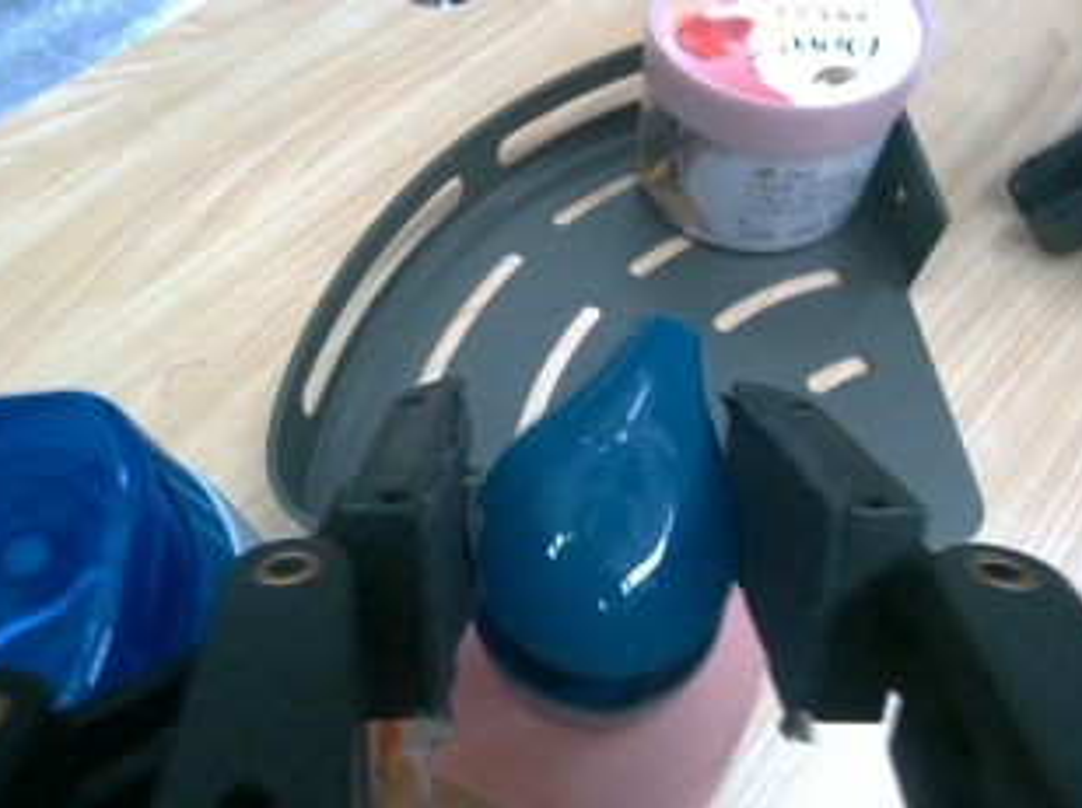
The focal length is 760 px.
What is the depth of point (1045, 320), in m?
0.281
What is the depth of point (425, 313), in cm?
28.9
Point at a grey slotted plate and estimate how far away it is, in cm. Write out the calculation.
Location: (842, 330)
Edges: (333, 282), (907, 301)
Size in pixels = √((907 - 333)² + (301 - 282)²) = 574 px
Physical size ≈ 21.0 cm
Depth = focal length · physical size / size in pixels = 760 · 21.0 / 574 = 27.8 cm
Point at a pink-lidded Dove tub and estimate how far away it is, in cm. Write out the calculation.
Location: (779, 75)
Edges: (642, 125), (891, 125)
Size in pixels = 891 - 642 = 249 px
Physical size ≈ 8.5 cm
Depth = focal length · physical size / size in pixels = 760 · 8.5 / 249 = 25.9 cm
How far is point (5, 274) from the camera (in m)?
0.311
